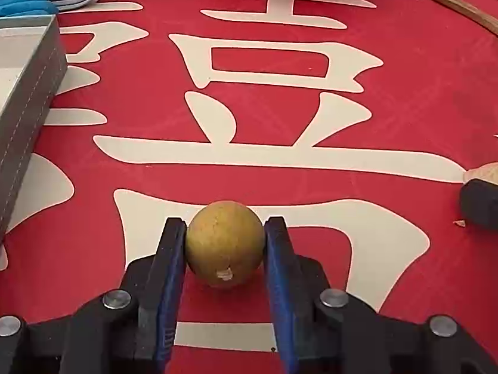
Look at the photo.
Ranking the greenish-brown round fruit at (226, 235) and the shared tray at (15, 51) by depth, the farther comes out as the shared tray.
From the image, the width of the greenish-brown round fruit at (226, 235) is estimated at 0.9 in.
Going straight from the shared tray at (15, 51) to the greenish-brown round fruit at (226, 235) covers 6.7 in.
